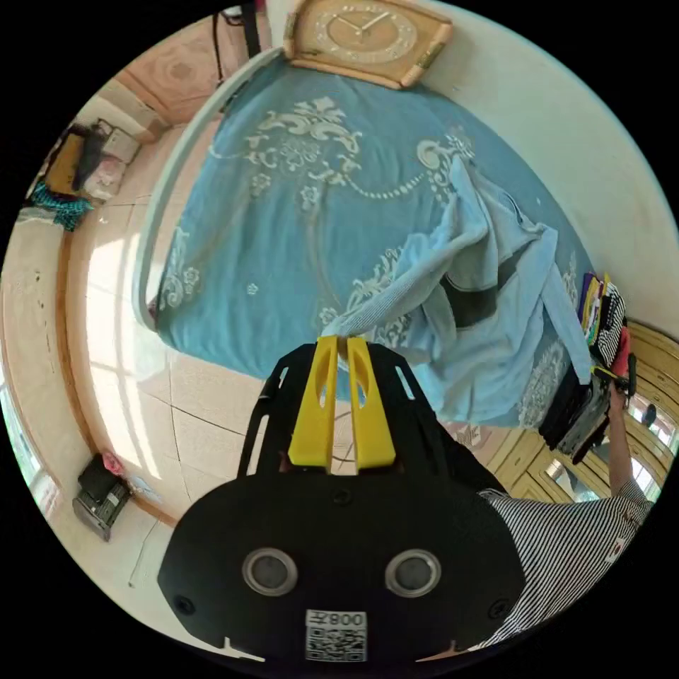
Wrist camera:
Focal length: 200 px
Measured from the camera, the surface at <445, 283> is 414 millimeters away.
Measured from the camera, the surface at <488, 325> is 456 millimeters away.
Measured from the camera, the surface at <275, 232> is 346 millimeters away.
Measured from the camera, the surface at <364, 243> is 377 millimeters away.
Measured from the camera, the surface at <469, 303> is 437 millimeters away.
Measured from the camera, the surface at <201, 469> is 1154 millimeters away.
